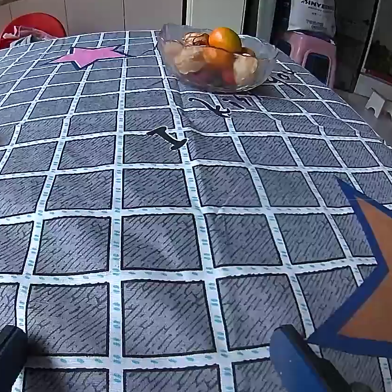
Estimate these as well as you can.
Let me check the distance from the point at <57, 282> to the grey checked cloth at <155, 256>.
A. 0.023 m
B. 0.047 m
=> B
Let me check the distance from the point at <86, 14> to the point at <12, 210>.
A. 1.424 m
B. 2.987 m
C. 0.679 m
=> A
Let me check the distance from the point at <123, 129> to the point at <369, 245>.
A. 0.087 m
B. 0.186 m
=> B
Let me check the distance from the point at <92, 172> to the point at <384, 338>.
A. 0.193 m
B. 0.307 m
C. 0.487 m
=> A
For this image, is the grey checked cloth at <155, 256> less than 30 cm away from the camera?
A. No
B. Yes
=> B
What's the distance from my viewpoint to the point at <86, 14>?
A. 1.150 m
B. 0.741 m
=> A
